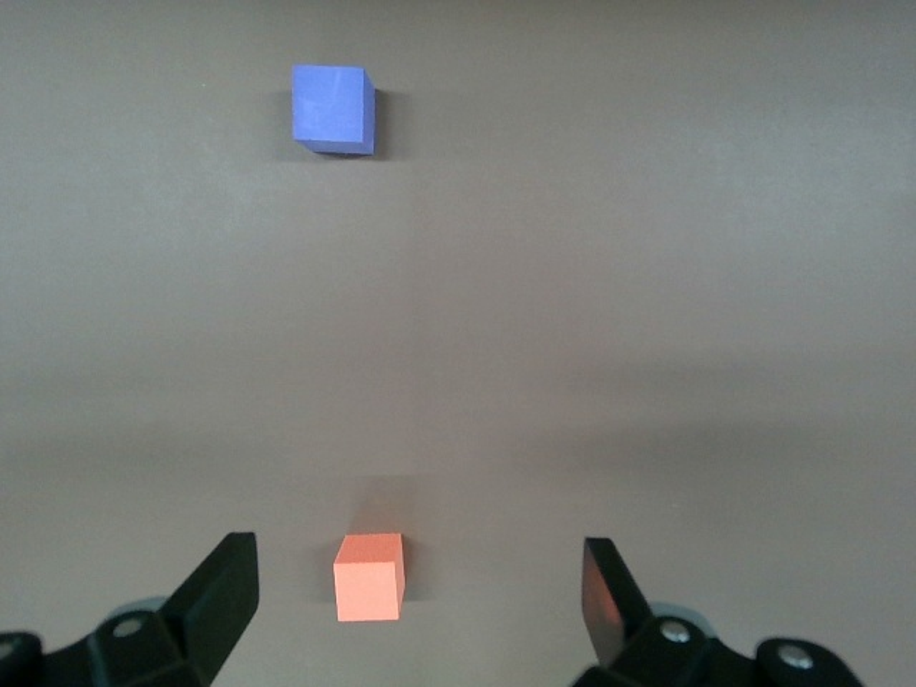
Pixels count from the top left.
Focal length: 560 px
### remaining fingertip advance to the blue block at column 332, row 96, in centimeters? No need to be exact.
33

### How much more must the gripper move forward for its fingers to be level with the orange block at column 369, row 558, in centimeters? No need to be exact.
37

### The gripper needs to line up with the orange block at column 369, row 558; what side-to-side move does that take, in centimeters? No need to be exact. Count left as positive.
+8

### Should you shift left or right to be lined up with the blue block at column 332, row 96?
left

